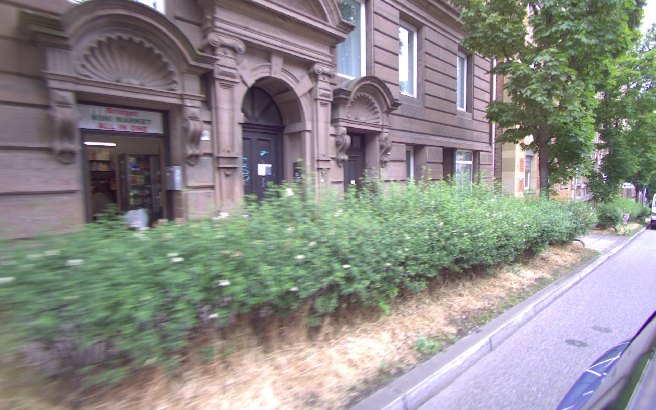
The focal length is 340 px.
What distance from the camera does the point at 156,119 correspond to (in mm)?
5031

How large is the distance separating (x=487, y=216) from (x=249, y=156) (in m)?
4.28

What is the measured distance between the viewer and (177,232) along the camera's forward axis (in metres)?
2.26

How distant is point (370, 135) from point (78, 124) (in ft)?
19.3

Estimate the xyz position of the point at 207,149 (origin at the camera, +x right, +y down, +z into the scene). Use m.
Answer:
(-1.83, -0.81, 5.14)

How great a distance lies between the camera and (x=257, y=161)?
672 cm

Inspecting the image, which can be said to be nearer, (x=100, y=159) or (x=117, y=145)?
(x=117, y=145)

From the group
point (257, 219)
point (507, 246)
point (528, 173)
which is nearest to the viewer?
point (257, 219)

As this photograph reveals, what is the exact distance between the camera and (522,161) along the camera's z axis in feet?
52.0

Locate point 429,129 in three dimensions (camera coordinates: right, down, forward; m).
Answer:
(2.94, -2.11, 9.91)

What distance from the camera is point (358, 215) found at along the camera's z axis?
2.95m

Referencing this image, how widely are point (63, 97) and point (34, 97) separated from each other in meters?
0.28

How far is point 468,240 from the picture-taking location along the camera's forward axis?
4.02 m

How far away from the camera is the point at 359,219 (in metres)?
3.36

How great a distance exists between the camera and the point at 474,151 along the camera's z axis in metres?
12.5

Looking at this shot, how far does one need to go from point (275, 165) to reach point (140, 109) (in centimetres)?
274

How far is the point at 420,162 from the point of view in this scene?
9.88 metres

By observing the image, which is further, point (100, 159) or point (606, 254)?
point (606, 254)

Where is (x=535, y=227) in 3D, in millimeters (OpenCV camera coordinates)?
(3473, 361, 5745)

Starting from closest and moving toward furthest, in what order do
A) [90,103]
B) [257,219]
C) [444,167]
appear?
1. [257,219]
2. [90,103]
3. [444,167]

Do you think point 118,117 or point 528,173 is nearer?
point 118,117

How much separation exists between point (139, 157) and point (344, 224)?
17.2 ft

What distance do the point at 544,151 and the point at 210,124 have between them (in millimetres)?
7654
